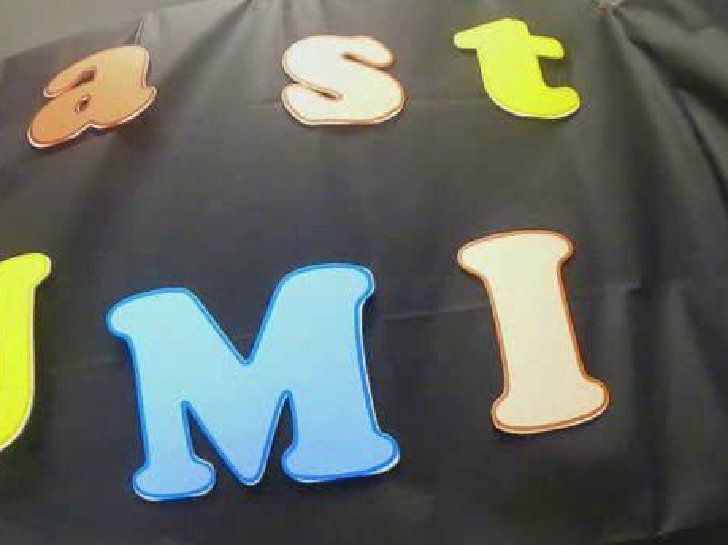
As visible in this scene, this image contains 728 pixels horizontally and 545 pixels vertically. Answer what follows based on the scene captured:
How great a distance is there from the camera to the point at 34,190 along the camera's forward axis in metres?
0.652

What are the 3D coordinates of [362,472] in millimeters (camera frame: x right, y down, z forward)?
(-2, 273, 569)

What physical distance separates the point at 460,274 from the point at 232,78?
49.8 cm

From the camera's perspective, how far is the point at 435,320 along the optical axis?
64.0 centimetres

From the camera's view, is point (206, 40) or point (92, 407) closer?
point (92, 407)

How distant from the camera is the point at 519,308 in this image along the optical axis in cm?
64.5

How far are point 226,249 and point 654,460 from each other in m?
0.659

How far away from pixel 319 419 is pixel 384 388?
3.57 inches

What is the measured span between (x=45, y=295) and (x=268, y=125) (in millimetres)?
413

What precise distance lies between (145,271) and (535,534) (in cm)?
64.4

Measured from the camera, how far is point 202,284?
24.87 inches

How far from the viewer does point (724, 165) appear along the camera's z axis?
65.6 cm

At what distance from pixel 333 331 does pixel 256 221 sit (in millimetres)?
199

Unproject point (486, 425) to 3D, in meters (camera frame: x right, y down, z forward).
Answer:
(0.154, 0.212, 0.593)

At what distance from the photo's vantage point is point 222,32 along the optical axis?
77.8 cm

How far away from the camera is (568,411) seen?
597 mm

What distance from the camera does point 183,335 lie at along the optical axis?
60.9 cm

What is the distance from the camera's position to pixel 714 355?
597 mm

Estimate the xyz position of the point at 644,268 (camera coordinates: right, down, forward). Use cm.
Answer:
(40.8, -3.0, 66.9)

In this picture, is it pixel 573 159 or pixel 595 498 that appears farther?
pixel 573 159
